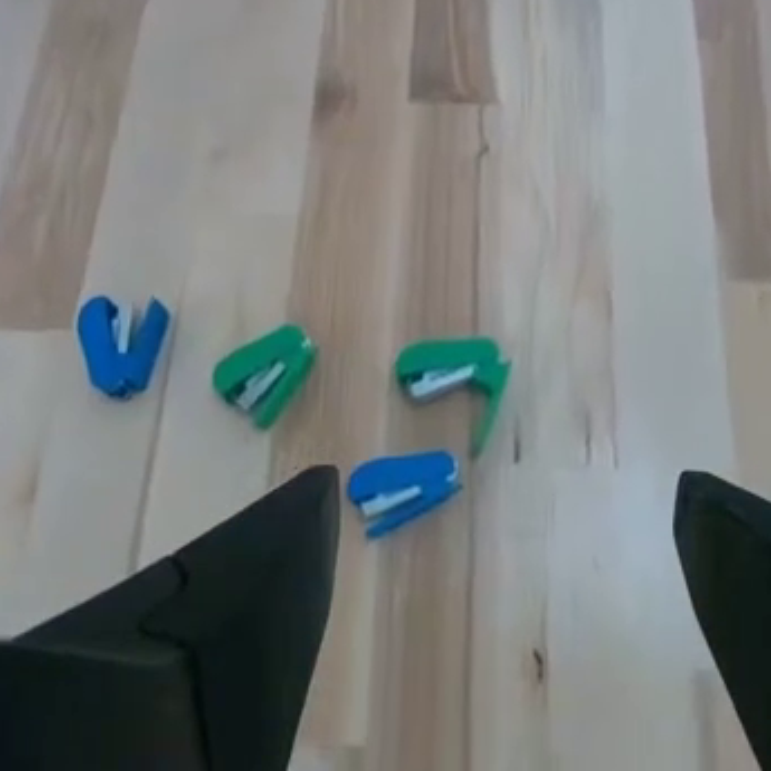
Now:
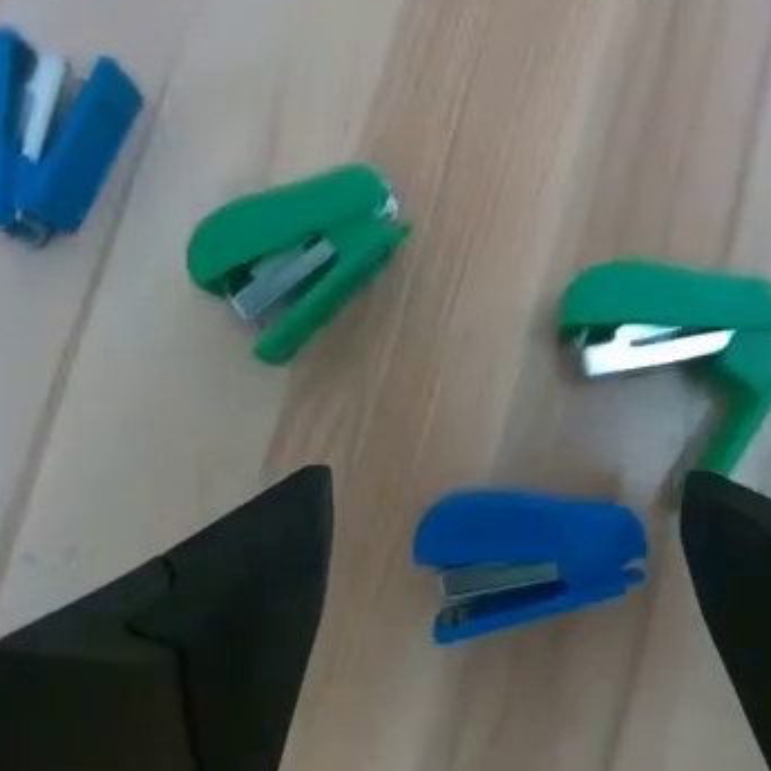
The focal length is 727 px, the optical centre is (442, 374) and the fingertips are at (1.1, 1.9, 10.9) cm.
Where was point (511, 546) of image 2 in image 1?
[395, 482]
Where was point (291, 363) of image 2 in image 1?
[272, 427]
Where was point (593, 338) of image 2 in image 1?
[413, 380]
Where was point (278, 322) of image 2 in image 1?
[262, 407]
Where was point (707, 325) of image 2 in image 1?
[463, 362]
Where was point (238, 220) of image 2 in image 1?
[235, 360]
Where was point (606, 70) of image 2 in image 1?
[401, 253]
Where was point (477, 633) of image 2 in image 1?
[387, 526]
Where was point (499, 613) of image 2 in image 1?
[397, 517]
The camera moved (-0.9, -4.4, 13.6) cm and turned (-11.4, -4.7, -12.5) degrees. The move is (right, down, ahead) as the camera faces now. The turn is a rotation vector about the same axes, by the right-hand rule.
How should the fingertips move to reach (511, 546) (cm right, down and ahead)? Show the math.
Match in image 1: (395, 482)
Lens distortion: small
Without the rotation = (395, 482) rotated by (11.4, 4.7, 12.5) degrees = (448, 331)
Parallax in y = 331 - 546 = -215 px
Pixels from centre = 331 - 374 = -43 px
Depth = (focal length * move down - pixels from centre * move ahead) / parallax = (727 * (-4.4) - (-43) * 13.6) / (-215) = (-3198.8 - (-584.8)) / (-215) = -2614 / (-215) = 12.2 cm
Right of the camera = (x - centre x) * depth / focal length = (511 - 442) * 12.2 / 727 = 1.2 cm
Down from the camera = (y - centre y) * depth / focal length = (546 - 374) * 12.2 / 727 = 2.9 cm
From the fingertips = (right, down, depth) - fingertips = (1.2, 2.9, 12.2) - (1.1, 1.9, 10.9) = (0.1, 1.0, 1.3) cm
Between the fingers? maybe
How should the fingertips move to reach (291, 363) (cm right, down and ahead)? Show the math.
Match in image 1: (272, 427)
Lens distortion: small
Without the rotation = (272, 427) rotated by (11.4, 4.7, 12.5) degrees = (341, 252)
Parallax in y = 252 - 363 = -111 px
Pixels from centre = 252 - 374 = -122 px
Depth = (focal length * move down - pixels from centre * move ahead) / parallax = (727 * (-4.4) - (-122) * 13.6) / (-111) = (-3198.8 - (-1659.2)) / (-111) = -1539.6 / (-111) = 13.9 cm
Right of the camera = (x - centre x) * depth / focal length = (291 - 442) * 13.9 / 727 = -2.9 cm
Down from the camera = (y - centre y) * depth / focal length = (363 - 374) * 13.9 / 727 = -0.2 cm
From the fingertips = (right, down, depth) - fingertips = (-2.9, -0.2, 13.9) - (1.1, 1.9, 10.9) = (-4.0, -2.1, 3.0) cm
Between the fingers? no
